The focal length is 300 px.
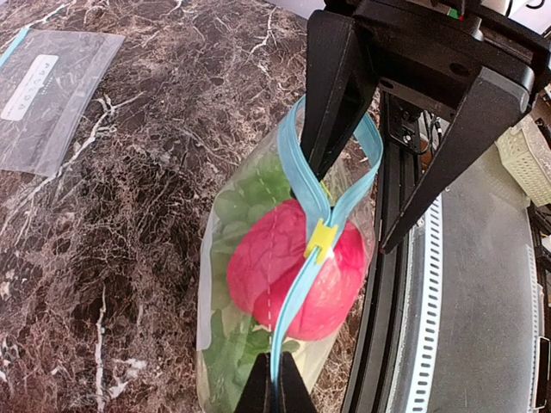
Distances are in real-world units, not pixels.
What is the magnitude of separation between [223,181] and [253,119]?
95 mm

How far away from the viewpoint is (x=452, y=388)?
0.28 m

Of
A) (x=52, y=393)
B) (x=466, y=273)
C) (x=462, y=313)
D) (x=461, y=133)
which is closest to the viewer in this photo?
(x=461, y=133)

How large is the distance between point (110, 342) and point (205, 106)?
0.27 m

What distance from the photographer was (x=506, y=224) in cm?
46.7

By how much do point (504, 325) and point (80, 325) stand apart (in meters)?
0.59

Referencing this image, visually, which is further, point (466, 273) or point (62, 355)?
point (466, 273)

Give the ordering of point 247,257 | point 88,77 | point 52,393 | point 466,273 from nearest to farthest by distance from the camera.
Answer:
point 247,257 < point 52,393 < point 88,77 < point 466,273

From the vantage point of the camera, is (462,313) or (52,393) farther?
(462,313)

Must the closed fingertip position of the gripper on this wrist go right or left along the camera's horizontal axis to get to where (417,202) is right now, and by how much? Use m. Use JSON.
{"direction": "right", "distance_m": 0.052}

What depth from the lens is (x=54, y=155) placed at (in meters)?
0.24

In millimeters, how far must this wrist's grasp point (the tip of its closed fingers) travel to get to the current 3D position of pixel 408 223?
70

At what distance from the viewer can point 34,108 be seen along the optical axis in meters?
0.25

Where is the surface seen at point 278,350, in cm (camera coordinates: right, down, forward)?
(0.3, 4.4, 8.4)

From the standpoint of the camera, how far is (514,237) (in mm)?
466

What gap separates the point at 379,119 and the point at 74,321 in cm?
47.3

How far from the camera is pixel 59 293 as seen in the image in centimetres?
19.8

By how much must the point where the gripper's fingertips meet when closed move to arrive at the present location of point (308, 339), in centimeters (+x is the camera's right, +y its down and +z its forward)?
(1.5, 0.1, 2.3)

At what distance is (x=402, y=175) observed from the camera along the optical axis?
1.301 feet

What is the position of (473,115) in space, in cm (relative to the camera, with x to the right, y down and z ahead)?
(6.7, -3.0, 7.7)

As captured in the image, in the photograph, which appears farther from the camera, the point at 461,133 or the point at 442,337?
the point at 442,337

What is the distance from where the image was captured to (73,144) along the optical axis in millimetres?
251

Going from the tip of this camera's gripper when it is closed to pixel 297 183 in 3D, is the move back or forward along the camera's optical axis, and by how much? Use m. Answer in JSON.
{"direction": "forward", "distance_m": 0.028}

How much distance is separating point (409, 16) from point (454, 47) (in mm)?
20

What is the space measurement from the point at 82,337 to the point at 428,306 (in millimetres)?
372

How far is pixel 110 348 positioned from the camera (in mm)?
198

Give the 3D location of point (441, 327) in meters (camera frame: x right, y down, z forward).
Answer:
(0.221, 0.152, 0.311)
